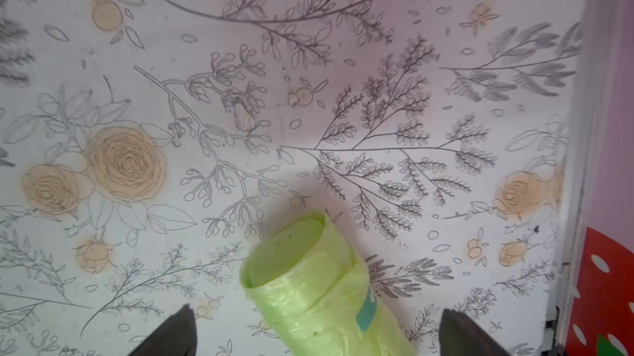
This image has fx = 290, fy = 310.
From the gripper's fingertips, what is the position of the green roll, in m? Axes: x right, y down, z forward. -0.005, -0.002, 0.045
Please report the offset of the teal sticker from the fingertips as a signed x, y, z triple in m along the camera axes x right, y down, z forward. 0.027, 0.027, 0.067
